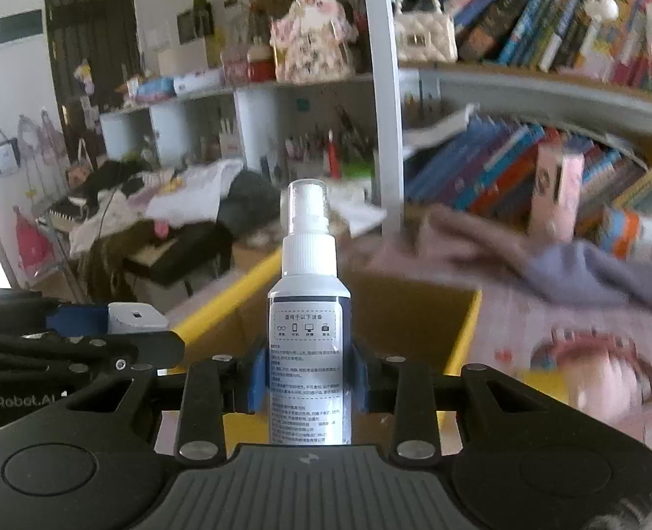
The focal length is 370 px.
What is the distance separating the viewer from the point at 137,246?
0.721m

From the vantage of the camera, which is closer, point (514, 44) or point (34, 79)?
point (514, 44)

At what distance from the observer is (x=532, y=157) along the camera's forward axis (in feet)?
1.834

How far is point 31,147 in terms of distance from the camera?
68.19 inches

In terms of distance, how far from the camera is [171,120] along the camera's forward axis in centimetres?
106.2

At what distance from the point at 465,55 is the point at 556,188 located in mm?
272

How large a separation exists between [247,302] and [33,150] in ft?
7.806

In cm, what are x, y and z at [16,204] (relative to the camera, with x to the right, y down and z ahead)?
(-199.9, -37.9, 173.8)

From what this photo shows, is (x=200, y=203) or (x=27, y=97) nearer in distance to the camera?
(x=200, y=203)

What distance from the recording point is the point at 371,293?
401 mm

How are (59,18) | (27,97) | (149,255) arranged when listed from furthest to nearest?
(27,97), (59,18), (149,255)

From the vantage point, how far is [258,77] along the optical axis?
0.750 metres

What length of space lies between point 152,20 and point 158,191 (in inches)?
35.47

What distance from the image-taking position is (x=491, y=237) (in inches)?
20.79

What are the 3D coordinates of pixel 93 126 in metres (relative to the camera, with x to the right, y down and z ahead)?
(-1.299, -0.775, 1.667)

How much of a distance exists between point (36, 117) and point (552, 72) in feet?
8.688

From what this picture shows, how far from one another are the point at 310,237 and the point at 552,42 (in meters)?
0.620

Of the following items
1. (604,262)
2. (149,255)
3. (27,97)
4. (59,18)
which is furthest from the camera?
(27,97)

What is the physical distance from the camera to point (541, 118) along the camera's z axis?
0.560 metres

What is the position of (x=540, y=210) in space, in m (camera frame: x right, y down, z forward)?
(0.358, -0.088, 0.534)

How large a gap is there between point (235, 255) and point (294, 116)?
0.565 metres

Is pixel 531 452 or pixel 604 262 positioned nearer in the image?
pixel 531 452

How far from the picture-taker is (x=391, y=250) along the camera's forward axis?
0.580 m
